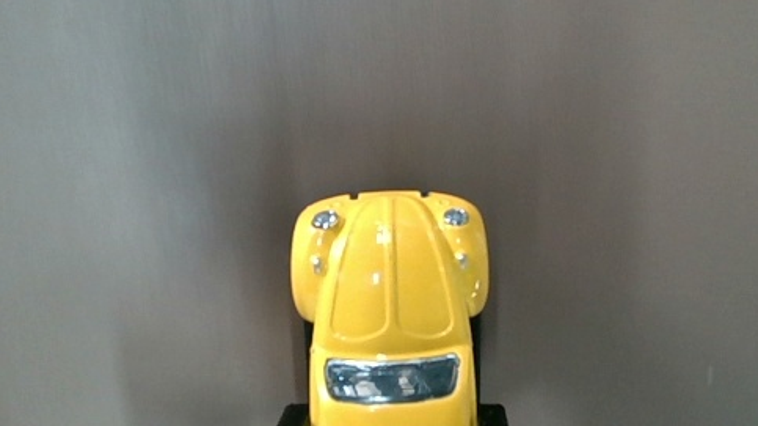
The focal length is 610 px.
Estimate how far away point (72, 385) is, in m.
0.150
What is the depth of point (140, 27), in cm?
14.0
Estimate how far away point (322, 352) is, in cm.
13.3
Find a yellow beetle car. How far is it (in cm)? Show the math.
Position in the image: (389, 266)
Opposite edges: (309, 382), (476, 382)
Apparent span = 476 - 309 = 167 px
Real span ~ 3.7 cm
Depth = focal length * real span / apparent span = 610 * 3.7 / 167 = 13.5 cm
